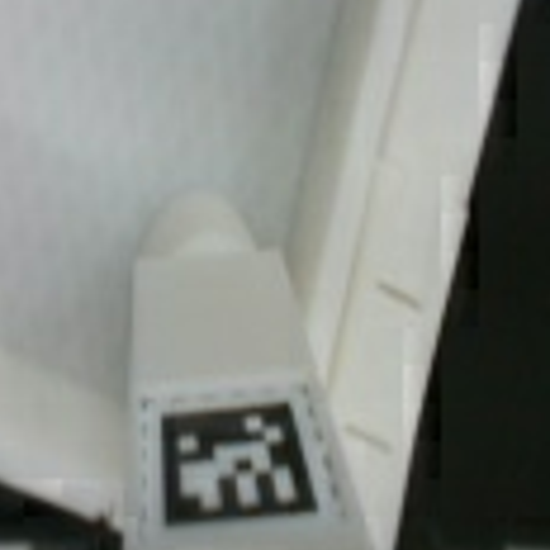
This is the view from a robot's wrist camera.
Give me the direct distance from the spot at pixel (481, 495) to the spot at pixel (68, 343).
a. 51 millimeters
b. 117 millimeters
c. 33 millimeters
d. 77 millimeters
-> b
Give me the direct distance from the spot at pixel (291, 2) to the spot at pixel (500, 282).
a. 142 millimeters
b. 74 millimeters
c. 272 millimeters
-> b
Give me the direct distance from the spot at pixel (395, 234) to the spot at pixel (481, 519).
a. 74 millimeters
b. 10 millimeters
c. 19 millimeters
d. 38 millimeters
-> a
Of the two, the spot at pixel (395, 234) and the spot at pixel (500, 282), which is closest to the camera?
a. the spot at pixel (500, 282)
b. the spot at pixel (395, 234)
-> b
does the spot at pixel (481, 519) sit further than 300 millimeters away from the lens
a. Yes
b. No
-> b
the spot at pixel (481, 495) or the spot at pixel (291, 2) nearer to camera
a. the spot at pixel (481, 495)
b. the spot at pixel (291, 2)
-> b
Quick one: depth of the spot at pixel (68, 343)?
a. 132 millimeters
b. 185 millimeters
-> b
